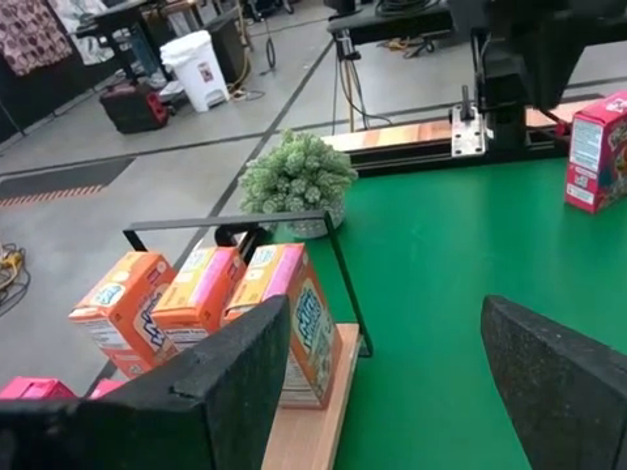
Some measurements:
Q: i need the depth for pixel (16, 161)
No need to be exact.
A: roughly 14 feet
Q: Is pixel (446, 170) at a shallower depth than pixel (614, 77)? Reply YES or NO.
A: YES
Q: Tell me whether pixel (205, 186) is closer to the camera than pixel (402, 169). Reply YES or NO.
A: NO
Q: Taking pixel (528, 186) as the reference, how far behind it is pixel (359, 110) in depth? No need to be exact.
A: roughly 3 feet
